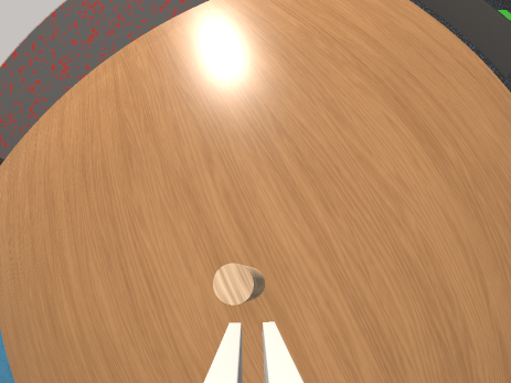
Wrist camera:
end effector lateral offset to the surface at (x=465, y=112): Right by 0.24 m
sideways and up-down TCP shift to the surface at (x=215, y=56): Left by 0.04 m / up by 0.17 m
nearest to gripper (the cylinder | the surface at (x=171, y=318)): The cylinder
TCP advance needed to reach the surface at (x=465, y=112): 0.15 m
